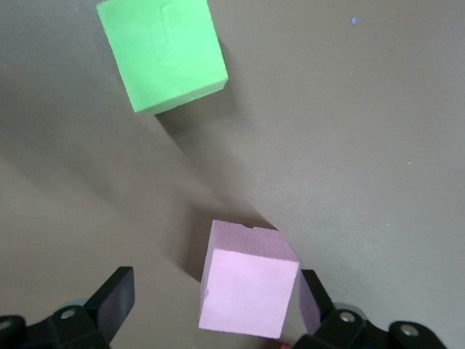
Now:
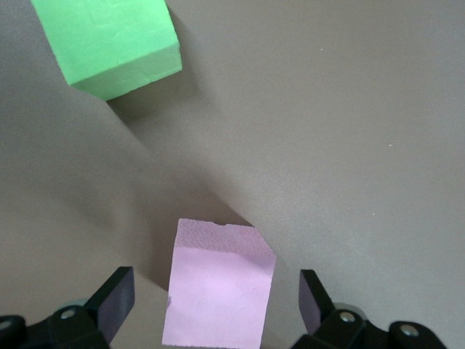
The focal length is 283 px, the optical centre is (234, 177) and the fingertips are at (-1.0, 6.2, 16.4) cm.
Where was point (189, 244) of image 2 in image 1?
[225, 247]
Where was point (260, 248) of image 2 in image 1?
[285, 253]
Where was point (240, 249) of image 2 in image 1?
[269, 254]
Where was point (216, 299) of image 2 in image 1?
[246, 294]
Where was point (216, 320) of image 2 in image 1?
[244, 311]
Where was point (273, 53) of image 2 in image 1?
[306, 75]
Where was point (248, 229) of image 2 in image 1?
[273, 233]
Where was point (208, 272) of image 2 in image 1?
[239, 271]
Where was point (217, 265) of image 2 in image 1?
[248, 266]
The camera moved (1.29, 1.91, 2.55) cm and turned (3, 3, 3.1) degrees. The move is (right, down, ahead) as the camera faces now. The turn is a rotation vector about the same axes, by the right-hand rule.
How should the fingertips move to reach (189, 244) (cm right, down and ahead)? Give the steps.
In image 1: (225, 247)
Lens distortion: small
Without the rotation = (225, 247) rotated by (-3, -3, -3.1) degrees = (214, 264)
Shift in x = 214 - 189 = 25 px
Pixels from centre = 214 - 234 = -20 px
Depth = (focal length * move right - pixels from centre * move ahead) / shift = (283 * 1.29 - (-20) * 2.55) / 25 = (365.07 - (-51)) / 25 = 416.07 / 25 = 16.6 cm
Right of the camera = (x - centre x) * depth / focal length = (189 - 234) * 16.6 / 283 = -2.6 cm
Down from the camera = (y - centre y) * depth / focal length = (244 - 177) * 16.6 / 283 = 3.9 cm
Offset = (right, down, depth) - fingertips = (-2.6, 3.9, 16.6) - (-1.0, 6.2, 16.4) = (-1.6, -2.3, 0.2) cm
Between the fingers? no
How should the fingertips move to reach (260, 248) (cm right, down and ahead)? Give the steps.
In image 1: (285, 253)
Lens distortion: small
Without the rotation = (285, 253) rotated by (-3, -3, -3.1) degrees = (275, 266)
Shift in y = 266 - 248 = 18 px
Pixels from centre = 266 - 177 = 89 px
Depth = (focal length * move down - pixels from centre * move ahead) / shift = (283 * 1.91 - 89 * 2.55) / 18 = (540.53 - 226.95) / 18 = 313.58 / 18 = 17.4 cm
Right of the camera = (x - centre x) * depth / focal length = (260 - 234) * 17.4 / 283 = 1.6 cm
Down from the camera = (y - centre y) * depth / focal length = (248 - 177) * 17.4 / 283 = 4.4 cm
Offset = (right, down, depth) - fingertips = (1.6, 4.4, 17.4) - (-1.0, 6.2, 16.4) = (2.6, -1.8, 1.0) cm
Between the fingers? maybe
